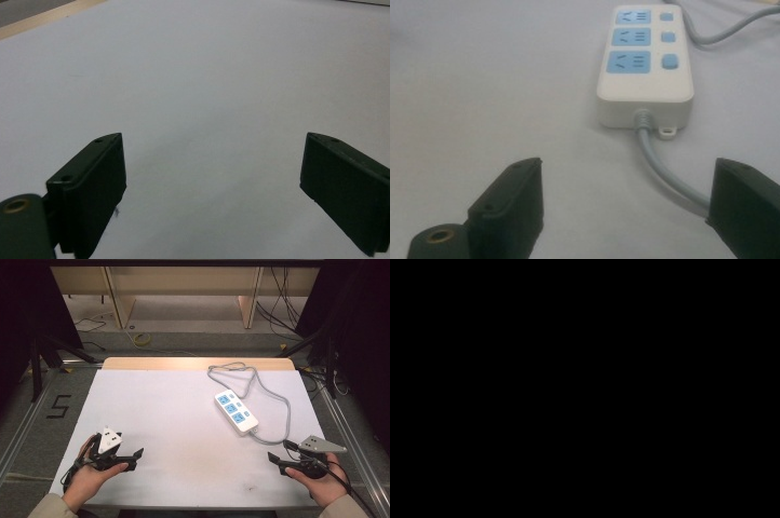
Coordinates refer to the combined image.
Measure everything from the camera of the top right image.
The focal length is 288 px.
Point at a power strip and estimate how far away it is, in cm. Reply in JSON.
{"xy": [645, 62], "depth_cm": 23.1}
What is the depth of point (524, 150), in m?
0.216
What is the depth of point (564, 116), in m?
0.239
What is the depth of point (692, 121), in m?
0.224
